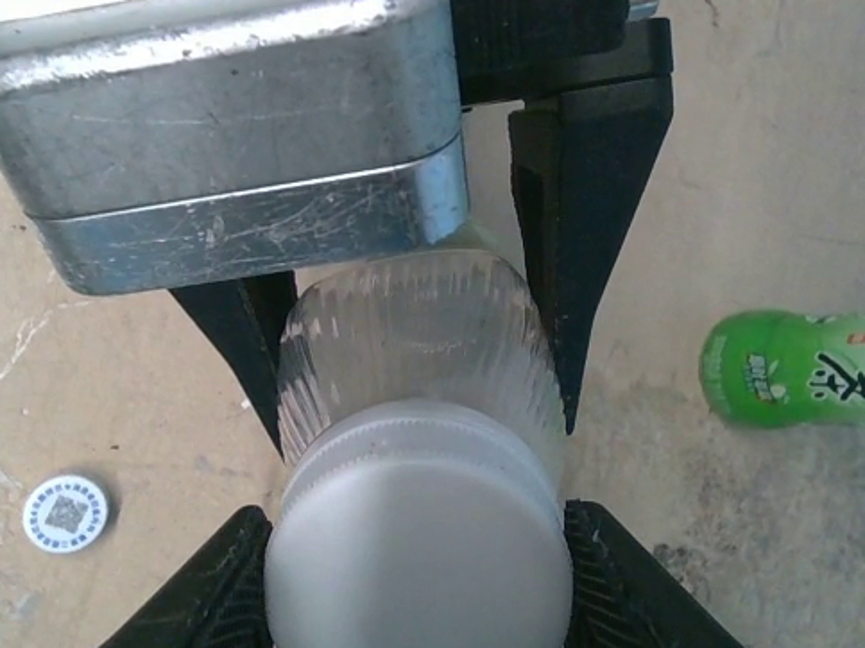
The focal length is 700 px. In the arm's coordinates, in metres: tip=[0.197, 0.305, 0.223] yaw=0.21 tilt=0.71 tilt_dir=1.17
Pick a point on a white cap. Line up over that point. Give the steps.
White cap: at (419, 573)
Where the gripper would land: (421, 541)
Offset right in the image: about -0.006 m
Offset up in the image: about 0.000 m
Image right, in the arm's axes = (cos(yaw), sin(yaw)) = (cos(0.21), sin(0.21)) = (0.978, 0.208)
Image up, in the arm's axes = (-sin(yaw), cos(yaw)) = (-0.208, 0.978)
Move = offset right * image right + offset up * image up = -0.006 * (0.978, 0.208) + 0.000 * (-0.208, 0.978) = (-0.006, -0.001) m
New position = tip + move = (0.197, 0.305) + (-0.006, -0.001) = (0.191, 0.304) m
Length of the move = sqrt((-0.006)^2 + (-0.001)^2) = 0.006 m
Already lined up (within 0.02 m)? 0.006 < 0.02, so yes
